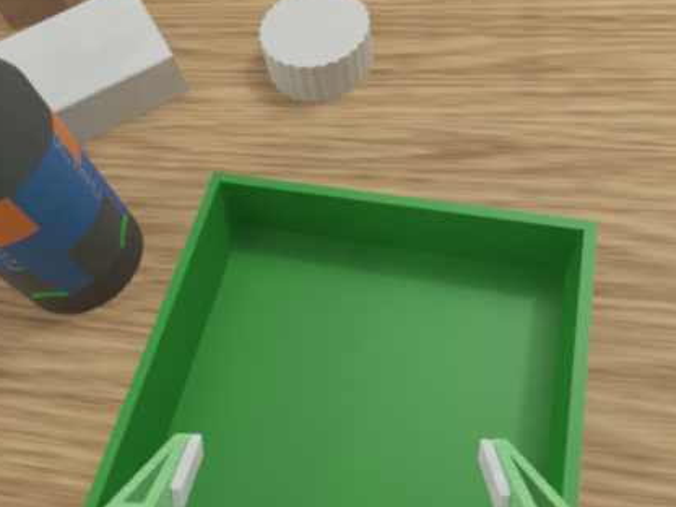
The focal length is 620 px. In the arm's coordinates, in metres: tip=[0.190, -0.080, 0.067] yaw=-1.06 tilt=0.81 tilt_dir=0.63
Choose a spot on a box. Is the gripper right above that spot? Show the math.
Box: at (96, 62)
Going straight down, the gripper lands at: (363, 489)
Offset right in the image ≈ -0.112 m
Offset up in the image ≈ 0.170 m
Image right, in the arm's axes = (cos(yaw), sin(yaw)) = (cos(-1.06), sin(-1.06)) = (0.489, -0.872)
Image up, in the arm's axes = (-sin(yaw), cos(yaw)) = (0.872, 0.489)
Move = offset right × image right + offset up × image up = -0.112 × (0.489, -0.872) + 0.170 × (0.872, 0.489) = (0.093, 0.181) m
Goal = tip + move = (0.190, -0.080) + (0.093, 0.181) = (0.283, 0.101) m
Distance to move = √(0.093² + 0.181²) = 0.203 m
Lined up (within 0.02 m)? 0.203 ≥ 0.02, so no
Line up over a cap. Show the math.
Cap: at (317, 44)
Going straight down, the gripper lands at: (363, 489)
Offset right in the image ≈ -0.017 m
Offset up in the image ≈ 0.172 m
Image right, in the arm's axes = (cos(yaw), sin(yaw)) = (cos(-1.06), sin(-1.06)) = (0.489, -0.872)
Image up, in the arm's axes = (-sin(yaw), cos(yaw)) = (0.872, 0.489)
Move = offset right × image right + offset up × image up = -0.017 × (0.489, -0.872) + 0.172 × (0.872, 0.489) = (0.142, 0.099) m
Goal = tip + move = (0.190, -0.080) + (0.142, 0.099) = (0.332, 0.019) m
Distance to move = √(0.142² + 0.099²) = 0.173 m
Lined up before the move (within 0.02 m)? 0.173 ≥ 0.02, so no
